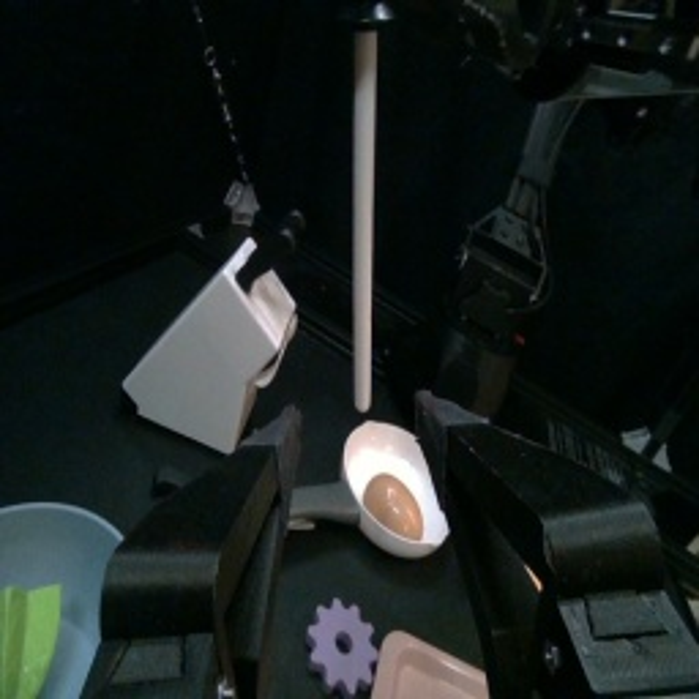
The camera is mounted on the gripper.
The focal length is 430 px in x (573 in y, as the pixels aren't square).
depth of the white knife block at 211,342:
0.382 m
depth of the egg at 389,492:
0.411 m
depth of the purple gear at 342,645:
0.330 m
